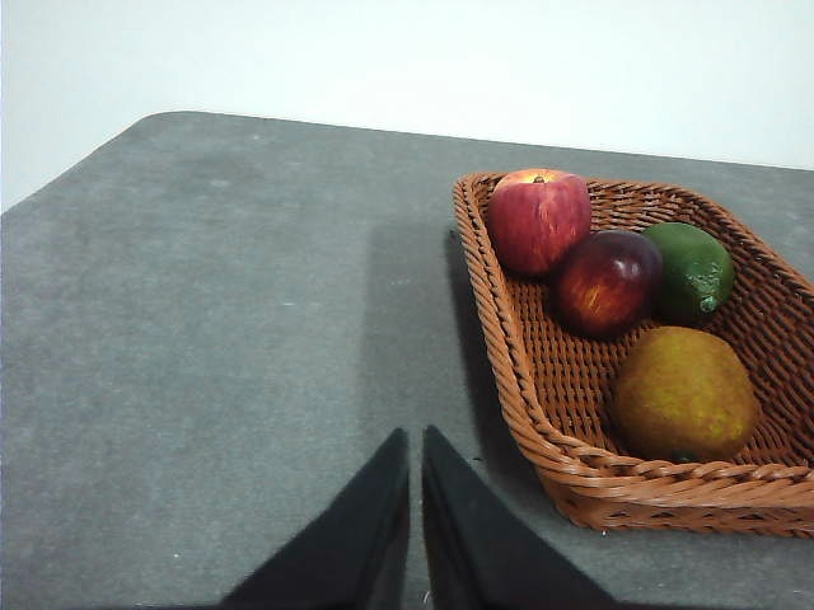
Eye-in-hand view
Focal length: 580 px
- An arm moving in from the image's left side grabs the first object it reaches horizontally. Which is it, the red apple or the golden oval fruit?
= the red apple
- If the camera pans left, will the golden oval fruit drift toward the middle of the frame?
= no
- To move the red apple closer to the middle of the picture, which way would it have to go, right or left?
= left
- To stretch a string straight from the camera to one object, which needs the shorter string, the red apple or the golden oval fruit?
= the golden oval fruit
